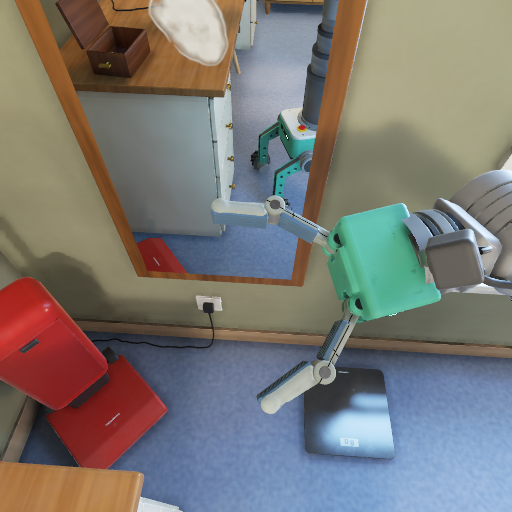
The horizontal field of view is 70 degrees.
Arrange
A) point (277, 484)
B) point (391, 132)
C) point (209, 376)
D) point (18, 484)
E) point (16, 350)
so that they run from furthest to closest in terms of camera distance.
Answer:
point (209, 376) > point (277, 484) > point (16, 350) > point (391, 132) > point (18, 484)

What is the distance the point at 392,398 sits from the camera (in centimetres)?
133.1

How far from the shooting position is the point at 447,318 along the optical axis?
4.033 ft

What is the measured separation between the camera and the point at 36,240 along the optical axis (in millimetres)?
1018

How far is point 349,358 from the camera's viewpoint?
4.657 feet

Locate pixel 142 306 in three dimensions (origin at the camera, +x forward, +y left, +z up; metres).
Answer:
(1.296, 0.405, -0.180)

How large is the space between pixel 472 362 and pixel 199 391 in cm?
105.9

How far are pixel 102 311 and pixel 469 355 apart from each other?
142.8cm

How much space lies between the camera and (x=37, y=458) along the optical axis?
47.23 inches

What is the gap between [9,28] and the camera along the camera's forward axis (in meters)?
0.57

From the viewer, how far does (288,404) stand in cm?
131.3

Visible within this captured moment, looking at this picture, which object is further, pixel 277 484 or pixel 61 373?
pixel 277 484

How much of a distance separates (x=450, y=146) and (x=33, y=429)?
4.931 ft

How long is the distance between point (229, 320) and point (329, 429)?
50.9 cm

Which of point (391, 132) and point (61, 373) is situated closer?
point (391, 132)

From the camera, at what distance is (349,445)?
121.5 centimetres

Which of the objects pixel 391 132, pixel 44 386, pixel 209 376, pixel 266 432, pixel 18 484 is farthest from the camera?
pixel 209 376

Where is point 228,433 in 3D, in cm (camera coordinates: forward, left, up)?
(125.3, 9.5, -61.3)

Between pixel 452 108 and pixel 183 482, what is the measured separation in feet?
4.13

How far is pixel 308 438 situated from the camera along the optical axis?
122.6cm

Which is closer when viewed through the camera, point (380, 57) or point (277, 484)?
point (380, 57)

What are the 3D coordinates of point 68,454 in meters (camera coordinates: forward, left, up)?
(1.208, 0.624, -0.660)

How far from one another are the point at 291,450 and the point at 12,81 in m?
1.25
